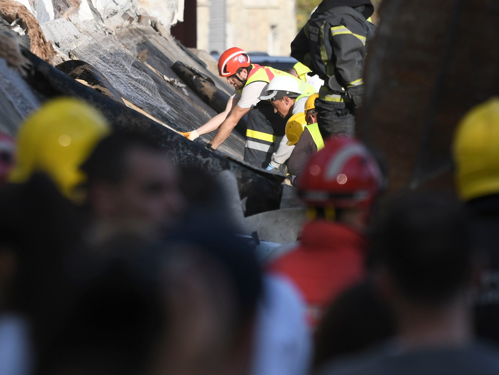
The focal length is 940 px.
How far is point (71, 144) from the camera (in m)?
2.595
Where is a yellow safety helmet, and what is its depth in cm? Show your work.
Location: (59, 142)
Endpoints: (22, 182), (90, 105)
Size in pixels = √((90 − 22)² + (182 − 105)²) = 103 px
Physical size ≈ 28.5 cm
Depth = focal length × physical size / size in pixels = 940 × 28.5 / 103 = 260.1 cm
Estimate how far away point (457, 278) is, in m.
2.182
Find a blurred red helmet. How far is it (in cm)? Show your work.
Location: (341, 175)
Endpoints: (298, 185), (379, 167)
Size in pixels = √((379 − 298)² + (185 − 167)²) = 83 px
Physical size ≈ 23.8 cm
Depth = focal length × physical size / size in pixels = 940 × 23.8 / 83 = 269.5 cm
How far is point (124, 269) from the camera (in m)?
2.062
